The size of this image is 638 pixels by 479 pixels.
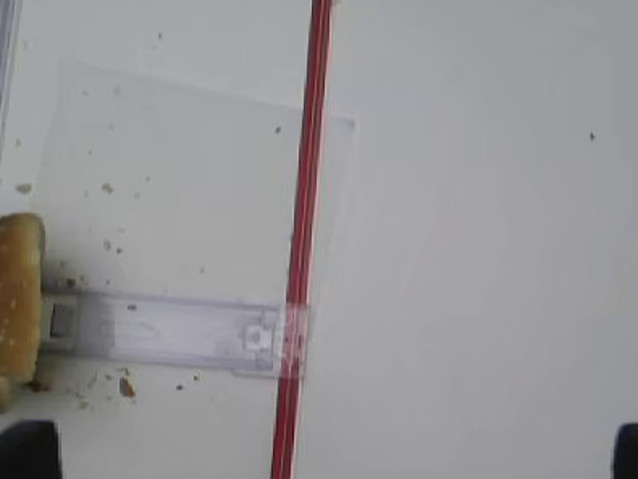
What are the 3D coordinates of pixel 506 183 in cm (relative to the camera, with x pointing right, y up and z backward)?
(10.1, 3.1, -42.6)

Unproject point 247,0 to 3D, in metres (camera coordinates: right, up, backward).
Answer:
(-0.038, 0.129, -0.432)

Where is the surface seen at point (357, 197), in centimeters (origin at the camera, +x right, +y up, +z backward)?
(2.1, 2.2, -42.0)

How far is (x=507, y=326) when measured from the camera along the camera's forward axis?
414mm

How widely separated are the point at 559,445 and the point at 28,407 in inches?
10.65

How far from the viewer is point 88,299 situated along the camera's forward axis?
0.402 m

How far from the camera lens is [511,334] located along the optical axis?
414mm

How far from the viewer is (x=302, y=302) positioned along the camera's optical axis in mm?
408

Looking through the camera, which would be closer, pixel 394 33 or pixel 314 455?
pixel 314 455

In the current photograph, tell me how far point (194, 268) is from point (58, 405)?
0.095 metres

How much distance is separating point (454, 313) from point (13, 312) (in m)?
0.216

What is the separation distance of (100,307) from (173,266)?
0.041 m

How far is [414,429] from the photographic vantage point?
0.403 metres

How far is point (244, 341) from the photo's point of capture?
40.4 cm

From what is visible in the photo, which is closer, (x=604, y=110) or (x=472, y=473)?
(x=472, y=473)

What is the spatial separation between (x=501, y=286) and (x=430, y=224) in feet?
0.164

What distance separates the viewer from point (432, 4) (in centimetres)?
43.8

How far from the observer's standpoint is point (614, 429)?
0.409m

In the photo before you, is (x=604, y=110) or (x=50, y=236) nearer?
(x=50, y=236)

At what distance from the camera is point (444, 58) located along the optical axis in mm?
434

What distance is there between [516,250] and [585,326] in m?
0.055
